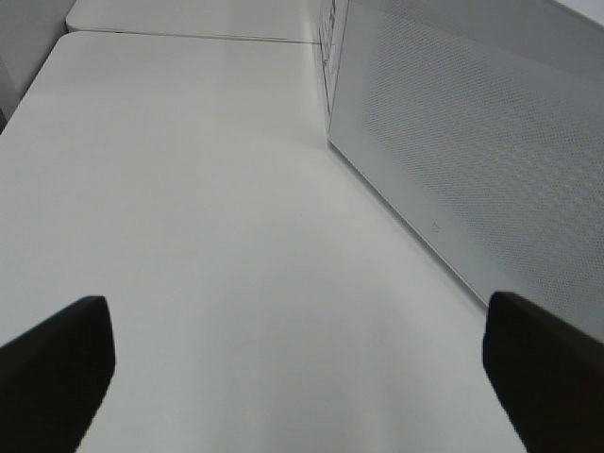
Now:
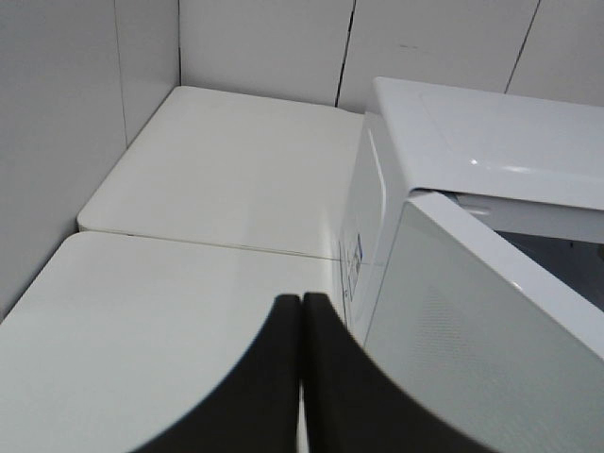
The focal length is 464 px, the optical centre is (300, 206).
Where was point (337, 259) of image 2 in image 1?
[317, 42]
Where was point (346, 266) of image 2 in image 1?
[325, 38]
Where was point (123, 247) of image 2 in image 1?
[114, 43]
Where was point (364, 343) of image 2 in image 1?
[338, 77]
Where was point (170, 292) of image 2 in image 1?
[164, 74]
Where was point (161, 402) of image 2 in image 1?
[171, 147]
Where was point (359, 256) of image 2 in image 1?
[333, 12]
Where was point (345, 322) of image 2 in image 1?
[326, 86]
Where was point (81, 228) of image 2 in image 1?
[71, 29]
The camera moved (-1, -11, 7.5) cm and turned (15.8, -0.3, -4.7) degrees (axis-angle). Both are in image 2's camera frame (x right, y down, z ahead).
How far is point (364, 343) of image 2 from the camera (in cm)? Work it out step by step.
Same point in image 1: (338, 77)
Lens distortion: small
Without the rotation = (338, 77) rotated by (-15.8, 0.3, 4.7) degrees = (344, 211)
Shift in y = 211 - 343 = -132 px
Pixels from centre = 211 - 206 = 5 px
Depth = (focal length * move down - pixels from centre * move ahead) / shift = (464 * (-11) - 5 * 7.5) / (-132) = (-5104 - 37.5) / (-132) = -5141.5 / (-132) = 39.0 cm
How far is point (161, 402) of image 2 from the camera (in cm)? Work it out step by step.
Same point in image 1: (171, 147)
Lens distortion: small
Without the rotation = (171, 147) rotated by (-15.8, 0.3, 4.7) degrees = (174, 265)
Shift in y = 265 - 402 = -137 px
Pixels from centre = 265 - 206 = 59 px
Depth = (focal length * move down - pixels from centre * move ahead) / shift = (464 * (-11) - 59 * 7.5) / (-137) = (-5104 - 442.5) / (-137) = -5546.5 / (-137) = 40.5 cm
